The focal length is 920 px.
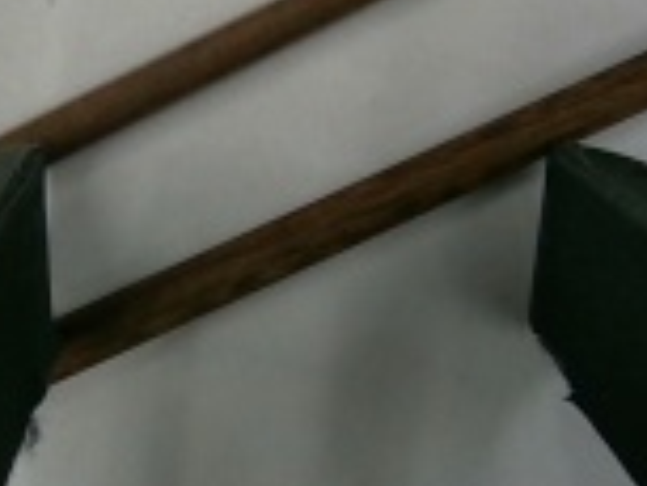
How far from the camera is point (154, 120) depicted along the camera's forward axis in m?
0.107

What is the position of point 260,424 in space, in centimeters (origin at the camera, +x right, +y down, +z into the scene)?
(-0.8, 2.2, 11.4)

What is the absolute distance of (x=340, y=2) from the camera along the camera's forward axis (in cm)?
10.5

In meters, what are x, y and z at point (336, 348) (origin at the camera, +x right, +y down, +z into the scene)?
(0.001, 0.012, 0.113)

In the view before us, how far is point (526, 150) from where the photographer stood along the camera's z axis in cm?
10.9

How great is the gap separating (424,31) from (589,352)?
4.1cm

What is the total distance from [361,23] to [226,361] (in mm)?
44

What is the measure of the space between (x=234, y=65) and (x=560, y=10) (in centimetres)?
3.8

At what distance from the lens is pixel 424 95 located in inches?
4.26

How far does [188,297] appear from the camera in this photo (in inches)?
4.36

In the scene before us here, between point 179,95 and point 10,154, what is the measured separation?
2.1 cm

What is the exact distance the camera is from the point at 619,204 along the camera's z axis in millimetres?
82

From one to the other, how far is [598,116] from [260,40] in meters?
0.040

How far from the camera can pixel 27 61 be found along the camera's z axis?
10.6cm

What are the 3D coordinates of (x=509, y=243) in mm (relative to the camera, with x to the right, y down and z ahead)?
(21, 0, 111)

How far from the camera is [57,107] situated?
10.6 cm

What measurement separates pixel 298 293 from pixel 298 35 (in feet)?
0.101

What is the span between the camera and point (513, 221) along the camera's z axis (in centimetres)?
11.1
